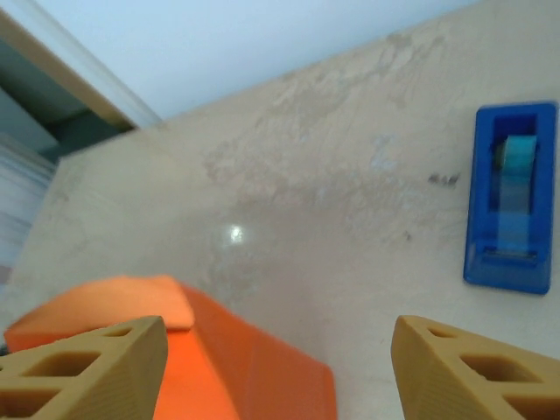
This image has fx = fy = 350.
Can you tell how far the blue tape dispenser located at (512,197) is from the camera? A rough figure will do.

about 27 centimetres

which is nearer, pixel (169,152) or pixel (477,90)

pixel (477,90)

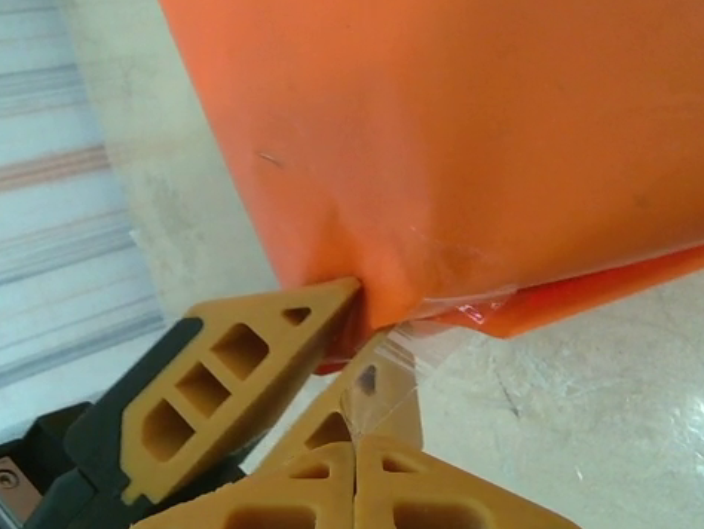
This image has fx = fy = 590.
Can you tell how far pixel (317,439) is from the camera? A rough figure will do.

about 12 centimetres

which is nearer, pixel (91,165) or pixel (131,91)

pixel (131,91)

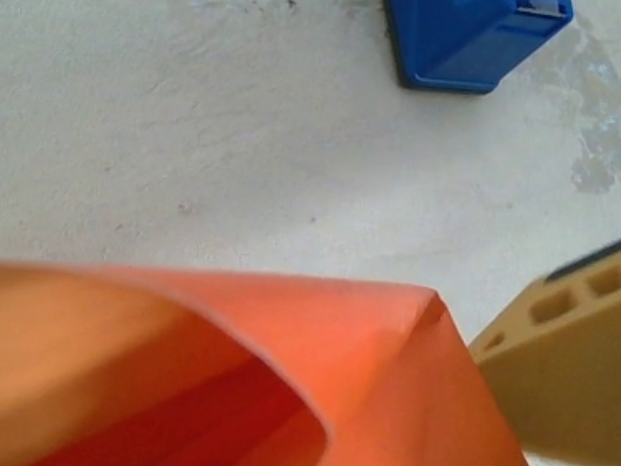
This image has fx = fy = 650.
Can you tell how far the paper located at (401,388) is from the camera? A rough figure will do.

about 11 centimetres

which is nearer, pixel (161,188) or pixel (497,108)

pixel (161,188)

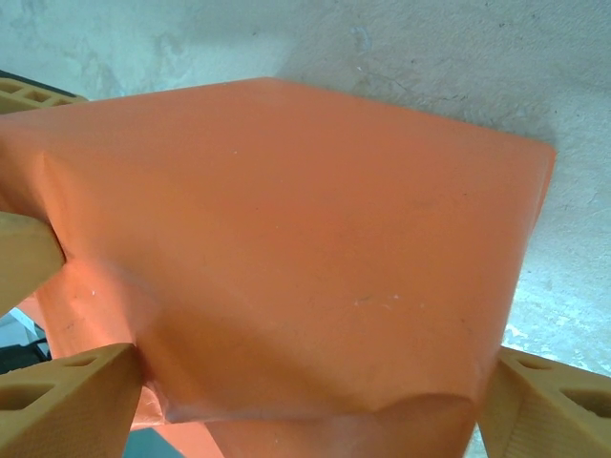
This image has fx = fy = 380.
Can you tell how far the paper located at (286,239) is from the camera? A rough figure will do.

about 8 centimetres

which is nearer, pixel (596,227) or pixel (193,236)

pixel (193,236)

